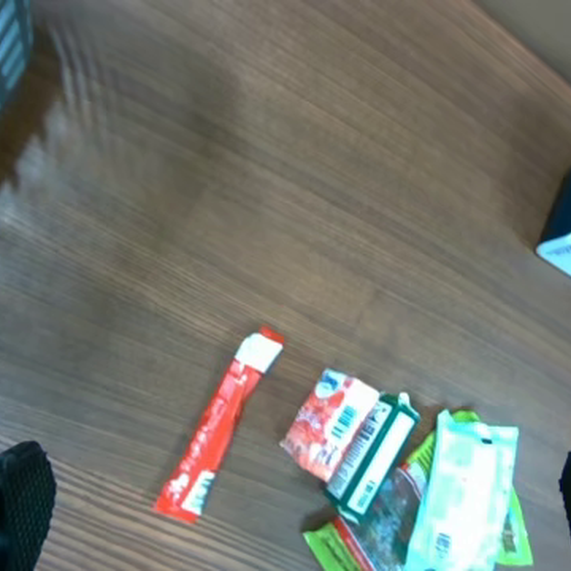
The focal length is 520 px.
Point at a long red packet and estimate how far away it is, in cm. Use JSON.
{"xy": [184, 492], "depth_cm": 37.4}
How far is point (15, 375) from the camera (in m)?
0.344
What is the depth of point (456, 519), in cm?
41.0
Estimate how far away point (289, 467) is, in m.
0.410
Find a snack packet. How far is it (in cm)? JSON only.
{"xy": [343, 398], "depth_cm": 37.1}
